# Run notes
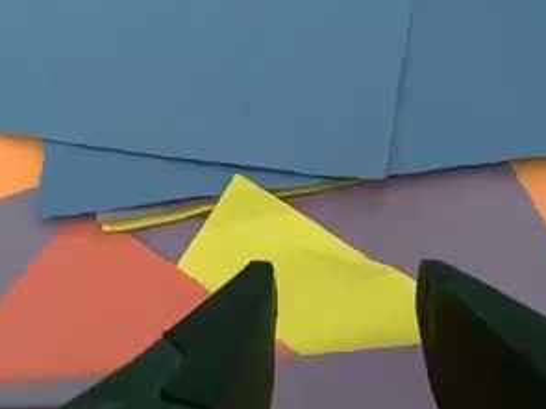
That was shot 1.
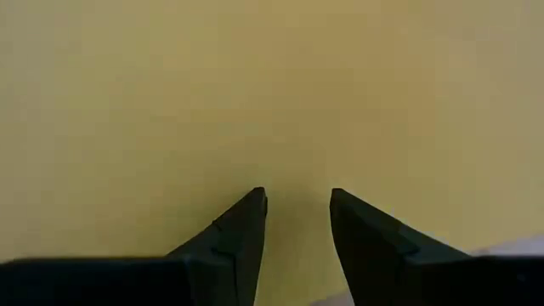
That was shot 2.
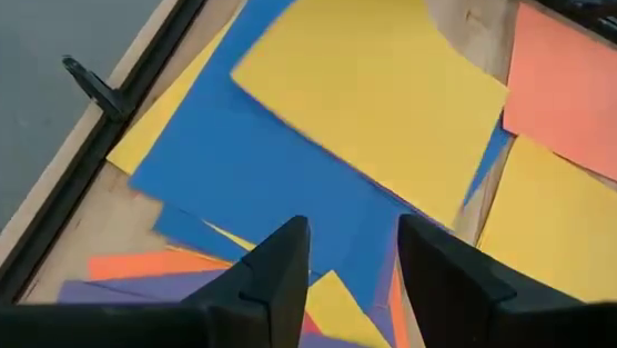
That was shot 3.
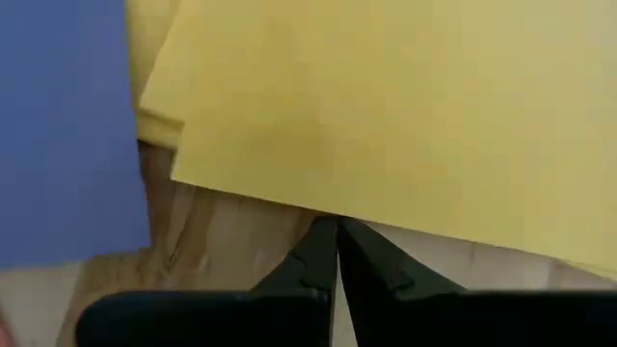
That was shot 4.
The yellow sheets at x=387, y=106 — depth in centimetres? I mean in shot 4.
10.9 centimeters
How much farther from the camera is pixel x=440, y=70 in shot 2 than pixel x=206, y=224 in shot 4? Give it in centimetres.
4.0 centimeters
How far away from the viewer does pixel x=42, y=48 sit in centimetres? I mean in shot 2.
9.7 centimeters
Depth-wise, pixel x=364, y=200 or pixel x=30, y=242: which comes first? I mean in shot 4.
Pixel x=30, y=242
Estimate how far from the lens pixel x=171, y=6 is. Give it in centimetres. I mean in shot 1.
25.1 centimeters
